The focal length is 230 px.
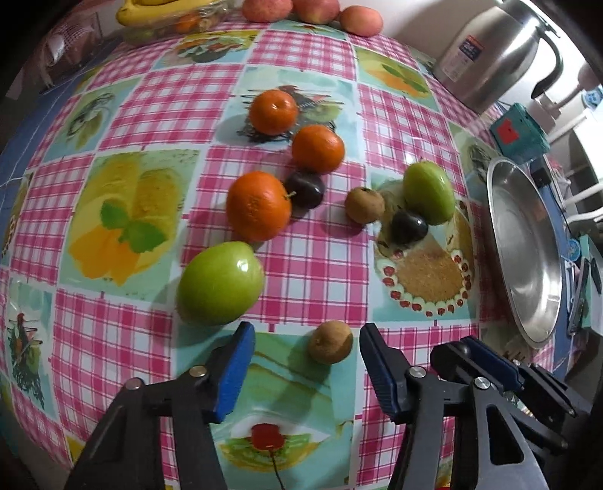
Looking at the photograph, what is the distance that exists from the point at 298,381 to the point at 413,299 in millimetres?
97

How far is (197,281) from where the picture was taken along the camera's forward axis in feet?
0.32

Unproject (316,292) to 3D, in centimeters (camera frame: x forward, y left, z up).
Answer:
(14.1, -0.6, -1.7)

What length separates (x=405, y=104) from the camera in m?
0.20

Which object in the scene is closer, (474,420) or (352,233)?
(474,420)

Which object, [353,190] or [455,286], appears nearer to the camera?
[353,190]

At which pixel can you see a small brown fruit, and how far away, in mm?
(330, 342), 119 mm

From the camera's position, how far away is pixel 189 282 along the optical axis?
99mm

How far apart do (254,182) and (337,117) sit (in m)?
0.12

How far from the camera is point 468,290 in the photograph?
16.7 cm

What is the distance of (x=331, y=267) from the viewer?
0.15m

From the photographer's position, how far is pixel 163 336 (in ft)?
0.38

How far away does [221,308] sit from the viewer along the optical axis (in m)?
0.10

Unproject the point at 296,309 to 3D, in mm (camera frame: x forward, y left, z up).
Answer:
(137, 5, -26)

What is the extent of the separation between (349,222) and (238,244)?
80 mm

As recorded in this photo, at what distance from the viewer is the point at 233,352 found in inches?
3.26

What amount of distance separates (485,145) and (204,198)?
0.36 metres

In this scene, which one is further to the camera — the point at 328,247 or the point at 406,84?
the point at 406,84
